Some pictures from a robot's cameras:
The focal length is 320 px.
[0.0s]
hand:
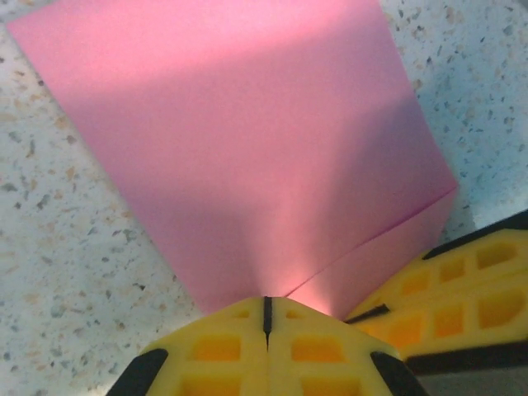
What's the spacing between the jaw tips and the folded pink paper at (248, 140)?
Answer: Approximately 5.1 centimeters.
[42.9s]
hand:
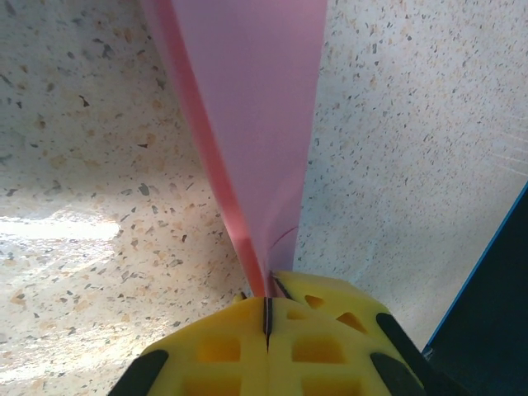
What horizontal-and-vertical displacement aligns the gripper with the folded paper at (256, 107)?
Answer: 0.5 centimeters left, then 4.7 centimeters up.
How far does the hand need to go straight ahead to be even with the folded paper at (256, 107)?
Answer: Approximately 6.1 centimeters.
